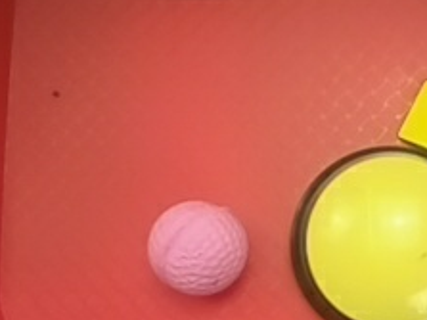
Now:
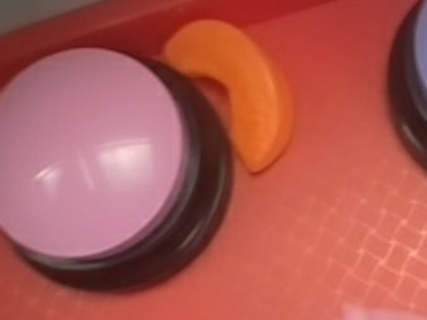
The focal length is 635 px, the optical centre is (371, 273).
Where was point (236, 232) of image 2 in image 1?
out of view
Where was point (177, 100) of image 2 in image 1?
out of view
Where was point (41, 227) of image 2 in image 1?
out of view
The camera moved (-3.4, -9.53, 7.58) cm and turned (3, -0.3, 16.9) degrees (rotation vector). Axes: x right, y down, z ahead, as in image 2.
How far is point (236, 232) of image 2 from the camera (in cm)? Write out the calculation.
Match in image 1: out of view, so can't triangulate
Depth by eye ~ 23.0 cm
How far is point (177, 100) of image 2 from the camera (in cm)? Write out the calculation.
Match in image 1: out of view, so can't triangulate
Depth by eye ~ 21.4 cm
